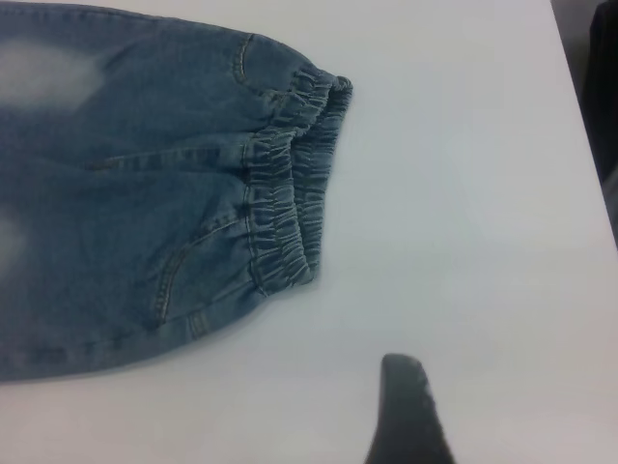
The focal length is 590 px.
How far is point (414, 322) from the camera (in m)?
0.428
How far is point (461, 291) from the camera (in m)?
0.439
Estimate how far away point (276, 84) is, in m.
0.561
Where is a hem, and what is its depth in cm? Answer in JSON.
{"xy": [288, 159], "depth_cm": 51.2}
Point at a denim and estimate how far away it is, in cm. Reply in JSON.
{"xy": [217, 171], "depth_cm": 51.4}
